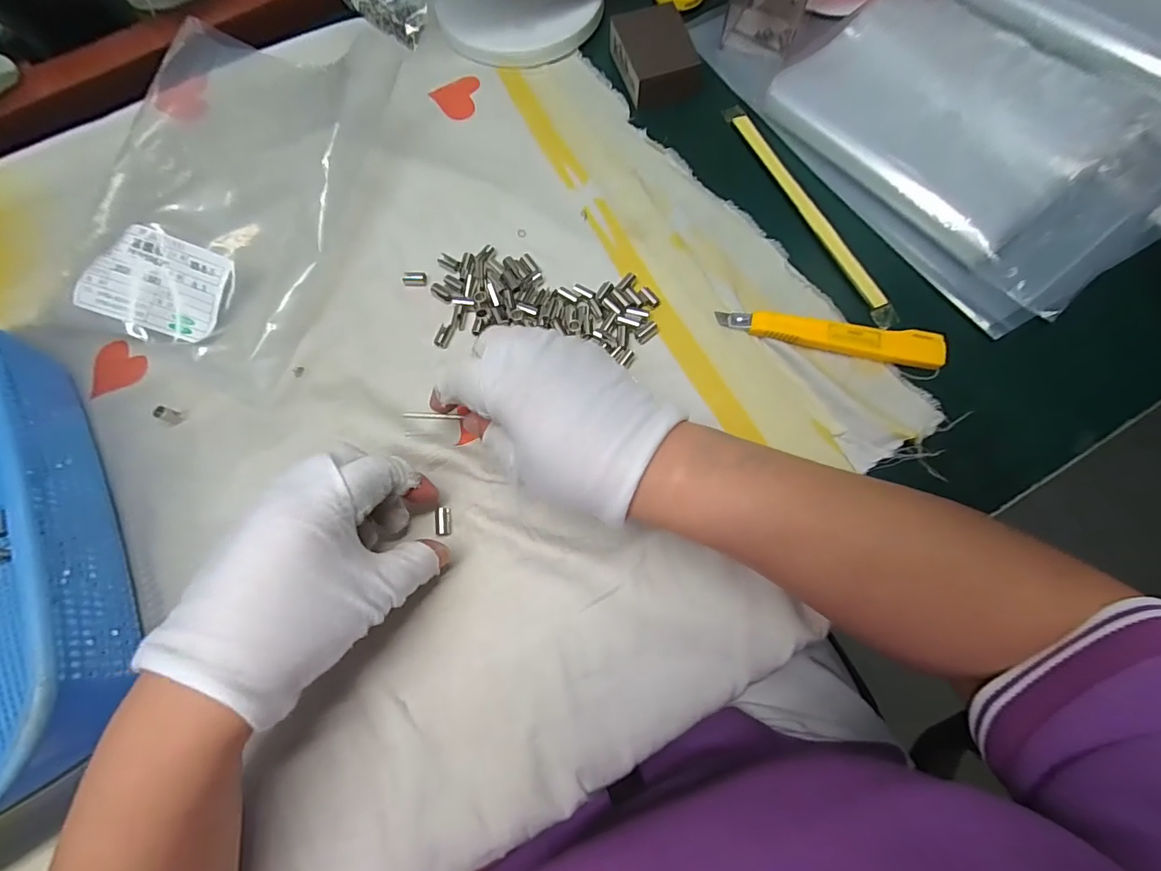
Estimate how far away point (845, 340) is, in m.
0.295
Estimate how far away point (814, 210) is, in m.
0.333
